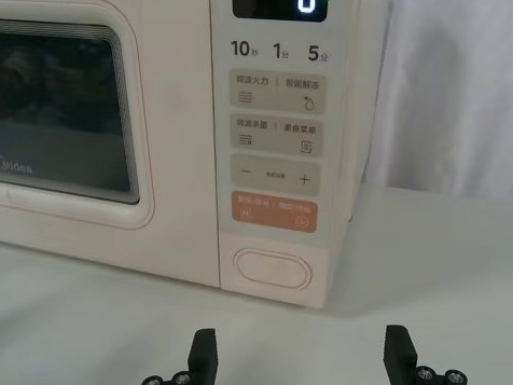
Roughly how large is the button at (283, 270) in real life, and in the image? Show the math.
Actual span ≈ 5.6 cm
Edge pixels: (234, 261), (311, 275)
Span in pixels = √((311 - 234)² + (275 - 261)²) = 78 px
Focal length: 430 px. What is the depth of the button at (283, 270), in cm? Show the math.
Distance from the camera = focal length · actual span / span in pixels = 430 · 5.6 / 78 = 30.9 cm
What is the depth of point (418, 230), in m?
0.444
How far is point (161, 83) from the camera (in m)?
0.264
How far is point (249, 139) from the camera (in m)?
0.264
